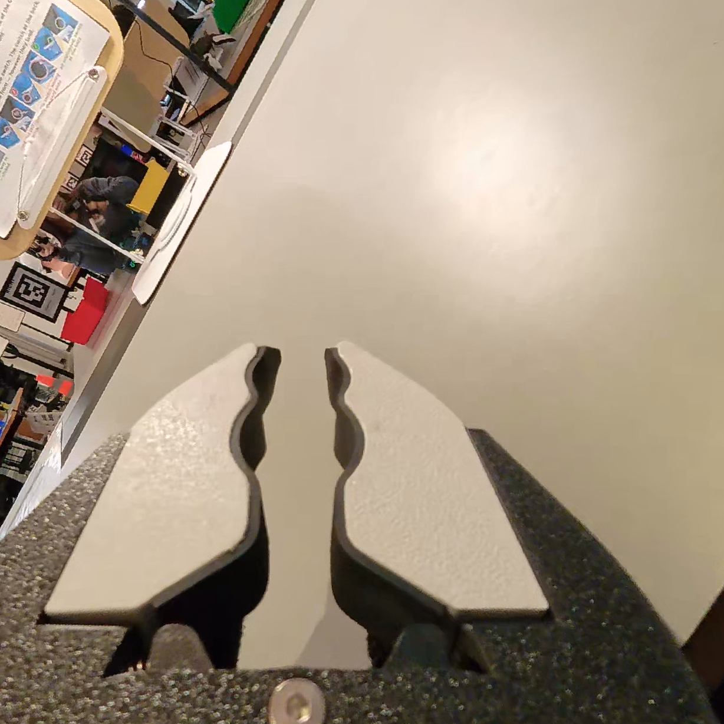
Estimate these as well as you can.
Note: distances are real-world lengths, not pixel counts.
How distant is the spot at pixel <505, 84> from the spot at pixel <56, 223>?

246.3 centimetres

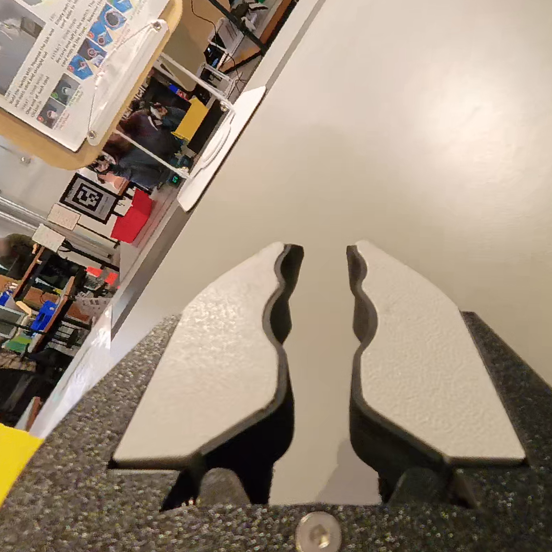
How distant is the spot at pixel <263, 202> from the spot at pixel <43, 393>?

417.7 centimetres

